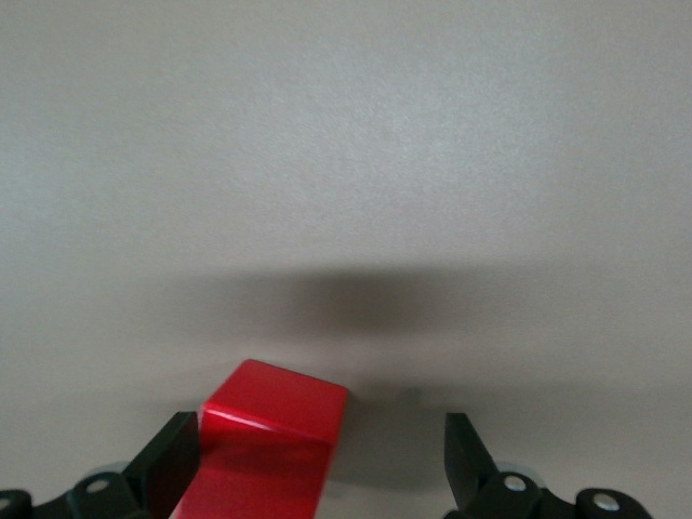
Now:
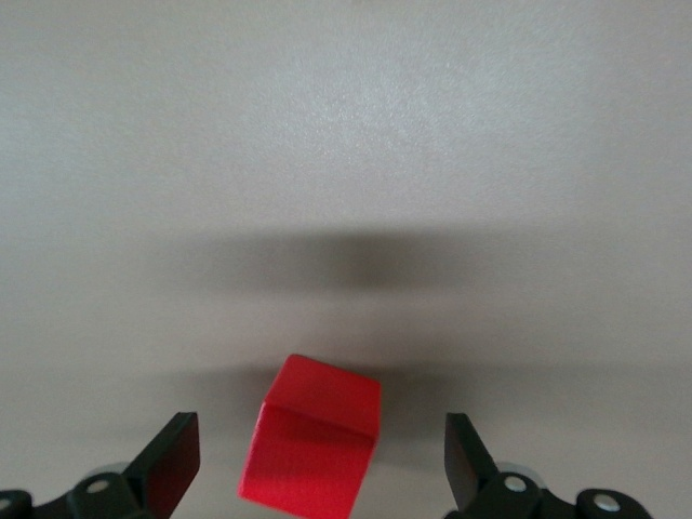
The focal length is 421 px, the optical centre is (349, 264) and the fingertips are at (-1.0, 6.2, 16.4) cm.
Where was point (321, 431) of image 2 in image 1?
[270, 438]
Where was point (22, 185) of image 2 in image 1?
out of view
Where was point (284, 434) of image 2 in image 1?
[228, 442]
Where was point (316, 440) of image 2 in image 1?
[265, 449]
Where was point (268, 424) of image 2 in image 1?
[209, 429]
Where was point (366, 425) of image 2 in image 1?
[322, 431]
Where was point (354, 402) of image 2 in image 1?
[313, 407]
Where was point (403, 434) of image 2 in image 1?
[386, 451]
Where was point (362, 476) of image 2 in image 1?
[322, 483]
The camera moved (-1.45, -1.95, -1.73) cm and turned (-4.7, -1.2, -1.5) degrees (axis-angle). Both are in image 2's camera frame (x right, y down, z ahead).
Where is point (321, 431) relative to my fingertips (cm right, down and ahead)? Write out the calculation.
Same point in image 1: (270, 438)
Lens distortion: small
Without the rotation = (270, 438) rotated by (4.7, 1.2, 1.5) degrees = (277, 396)
Disparity in x = 277 - 321 = -44 px
Pixels from centre = 277 - 349 = -72 px
Depth = (focal length * move right - pixels from centre * move ahead) / disparity = (421 * (-1.45) - (-72) * (-1.73)) / (-44) = (-610.45 - 124.56) / (-44) = -735.01 / (-44) = 16.7 cm
Right of the camera = (x - centre x) * depth / focal length = (321 - 349) * 16.7 / 421 = -1.1 cm
Down from the camera = (y - centre y) * depth / focal length = (431 - 264) * 16.7 / 421 = 6.6 cm
Offset = (right, down, depth) - fingertips = (-1.1, 6.6, 16.7) - (-1.0, 6.2, 16.4) = (-0.1, 0.4, 0.3) cm
If I closed now, would that point be between the fingertips? yes
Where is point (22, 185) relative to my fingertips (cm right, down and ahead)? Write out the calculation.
Same point in image 1: out of view, so can't triangulate
Depth by eye ≈ 20.3 cm
Right of the camera ≈ -16.0 cm
Down from the camera ≈ -3.9 cm
Offset = (right, down, depth) - fingertips = (-16.0, -3.9, 20.3) - (-1.0, 6.2, 16.4) = (-15.0, -10.1, 3.9) cm
If I closed now, would that point be between the fingertips? no
